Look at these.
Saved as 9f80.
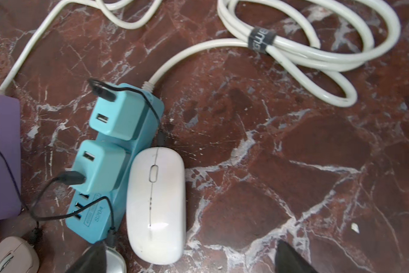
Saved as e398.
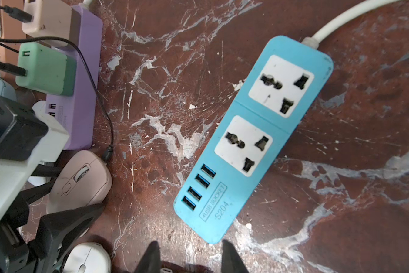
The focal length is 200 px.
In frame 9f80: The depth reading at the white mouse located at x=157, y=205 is 0.195 m.
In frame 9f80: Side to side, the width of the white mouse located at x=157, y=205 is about 0.059 m.
